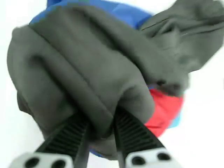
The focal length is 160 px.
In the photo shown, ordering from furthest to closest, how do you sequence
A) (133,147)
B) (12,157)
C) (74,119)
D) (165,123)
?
(12,157) > (165,123) > (74,119) > (133,147)

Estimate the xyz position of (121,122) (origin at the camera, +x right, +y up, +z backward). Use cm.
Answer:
(0.7, -2.6, -10.6)

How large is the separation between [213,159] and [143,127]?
16.9 centimetres

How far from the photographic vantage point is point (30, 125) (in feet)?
0.918

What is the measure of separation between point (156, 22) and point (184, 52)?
52 mm

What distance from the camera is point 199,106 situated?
0.687ft

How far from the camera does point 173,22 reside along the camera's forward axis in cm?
19.0

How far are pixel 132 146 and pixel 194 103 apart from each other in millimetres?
162

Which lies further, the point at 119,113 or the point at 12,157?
the point at 12,157

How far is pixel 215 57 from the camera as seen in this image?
20.6 centimetres

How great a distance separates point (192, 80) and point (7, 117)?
31.9cm

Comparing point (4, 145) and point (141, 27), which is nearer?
point (141, 27)

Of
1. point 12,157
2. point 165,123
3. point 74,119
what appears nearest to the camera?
point 74,119

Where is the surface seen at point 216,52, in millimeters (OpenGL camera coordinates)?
(129, 38, -196)

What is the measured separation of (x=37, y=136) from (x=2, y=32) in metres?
0.212

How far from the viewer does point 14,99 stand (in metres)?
0.291

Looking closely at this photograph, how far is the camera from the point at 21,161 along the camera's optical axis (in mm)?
69

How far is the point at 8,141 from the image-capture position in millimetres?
291

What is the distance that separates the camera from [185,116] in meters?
0.214

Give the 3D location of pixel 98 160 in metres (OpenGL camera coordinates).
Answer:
(-0.021, -0.116, -0.242)

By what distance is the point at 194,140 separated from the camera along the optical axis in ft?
0.690

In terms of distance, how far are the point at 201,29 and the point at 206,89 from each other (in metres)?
0.076

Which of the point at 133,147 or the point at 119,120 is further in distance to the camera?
the point at 119,120
